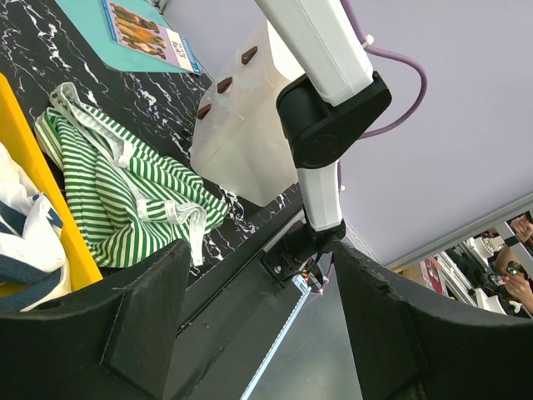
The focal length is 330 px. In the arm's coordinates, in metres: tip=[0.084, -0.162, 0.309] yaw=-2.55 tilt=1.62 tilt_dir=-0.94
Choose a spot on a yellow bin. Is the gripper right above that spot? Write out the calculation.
Yellow bin: pixel (17, 137)
Spot straight below the gripper: (65, 386)
Gap right in the image ≈ -0.160 m
Gap up in the image ≈ 0.219 m
Image right, in the arm's axes = (cos(yaw), sin(yaw)) = (cos(-2.55), sin(-2.55)) = (-0.830, -0.558)
Image up, in the arm's axes = (-sin(yaw), cos(yaw)) = (0.558, -0.830)
Move = gap right × image right + gap up × image up = -0.160 × (-0.830, -0.558) + 0.219 × (0.558, -0.830) = (0.255, -0.092) m
Goal = tip + move = (0.084, -0.162) + (0.255, -0.092) = (0.339, -0.254) m
Distance to move = √(0.255² + (-0.092)²) = 0.271 m
Lined up (within 0.02 m)? 0.271 ≥ 0.02, so no
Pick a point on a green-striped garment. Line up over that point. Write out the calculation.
Green-striped garment: pixel (134, 200)
Spot straight below the gripper: (65, 386)
Gap right in the image ≈ -0.017 m, after correcting for the viewing angle (in raw pixels, the point is right of the landing spot)
Gap up in the image ≈ 0.201 m
Image right, in the arm's axes = (cos(yaw), sin(yaw)) = (cos(-2.55), sin(-2.55)) = (-0.830, -0.558)
Image up, in the arm's axes = (-sin(yaw), cos(yaw)) = (0.558, -0.830)
Move = gap right × image right + gap up × image up = -0.017 × (-0.830, -0.558) + 0.201 × (0.558, -0.830) = (0.126, -0.157) m
Goal = tip + move = (0.084, -0.162) + (0.126, -0.157) = (0.210, -0.319) m
Distance to move = √(0.126² + (-0.157)²) = 0.201 m
Lined up before the move (within 0.02 m)? 0.201 ≥ 0.02, so no
